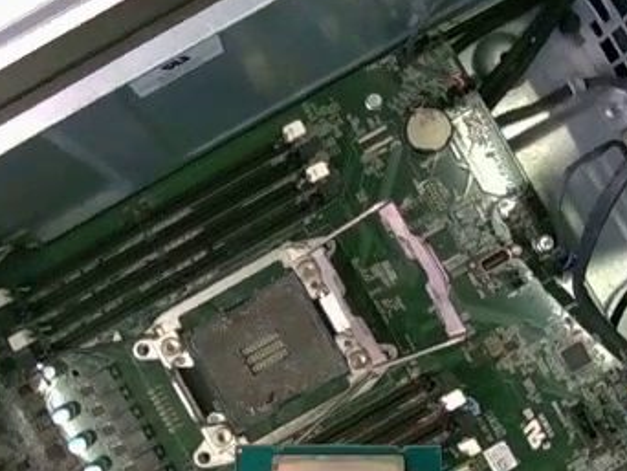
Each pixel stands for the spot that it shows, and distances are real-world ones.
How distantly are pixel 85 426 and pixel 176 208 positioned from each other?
107mm

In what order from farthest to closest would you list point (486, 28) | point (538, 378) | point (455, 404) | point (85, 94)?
point (486, 28), point (538, 378), point (455, 404), point (85, 94)

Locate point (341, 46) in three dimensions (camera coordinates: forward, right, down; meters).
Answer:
(0.295, 0.011, -0.075)

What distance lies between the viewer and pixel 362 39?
0.299 m

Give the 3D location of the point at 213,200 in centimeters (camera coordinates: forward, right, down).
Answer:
(32.9, -4.5, -1.5)

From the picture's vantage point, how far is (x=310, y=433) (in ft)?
1.056

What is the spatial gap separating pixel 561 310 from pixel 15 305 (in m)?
0.244

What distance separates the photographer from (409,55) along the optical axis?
326 millimetres

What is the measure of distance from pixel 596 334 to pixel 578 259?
0.160ft

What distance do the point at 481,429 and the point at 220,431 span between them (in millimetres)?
117

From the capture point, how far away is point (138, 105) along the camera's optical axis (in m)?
0.235

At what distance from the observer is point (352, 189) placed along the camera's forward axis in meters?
0.334

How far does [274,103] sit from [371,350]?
0.116 meters

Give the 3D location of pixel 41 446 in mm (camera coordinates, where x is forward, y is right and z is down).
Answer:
(320, -123, 95)

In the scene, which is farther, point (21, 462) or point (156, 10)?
point (21, 462)

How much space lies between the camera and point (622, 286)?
1.137 ft

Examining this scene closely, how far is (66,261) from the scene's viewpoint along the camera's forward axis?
32.5 cm

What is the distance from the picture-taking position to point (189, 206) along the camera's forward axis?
0.329m

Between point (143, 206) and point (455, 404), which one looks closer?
point (455, 404)

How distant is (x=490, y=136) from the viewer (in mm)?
338

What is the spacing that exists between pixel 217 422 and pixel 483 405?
12.0 centimetres

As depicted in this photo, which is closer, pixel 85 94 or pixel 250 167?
pixel 85 94

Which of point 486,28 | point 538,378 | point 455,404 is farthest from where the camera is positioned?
point 486,28
